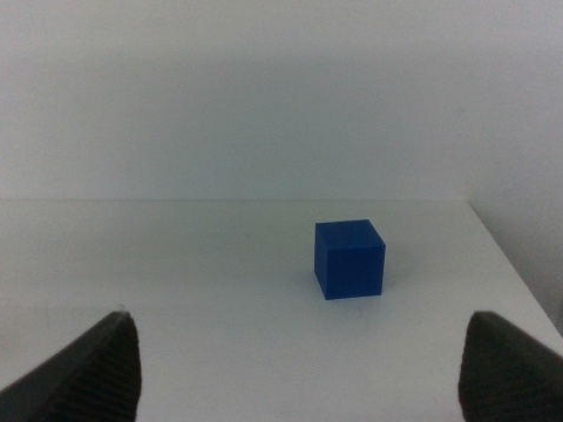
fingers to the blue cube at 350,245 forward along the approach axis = 0.304 m
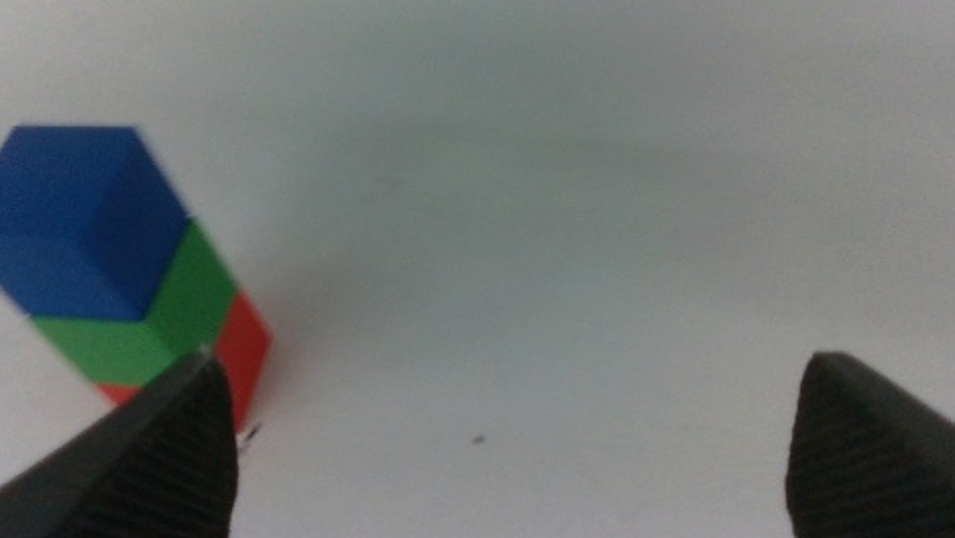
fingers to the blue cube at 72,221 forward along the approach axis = 0.174 m
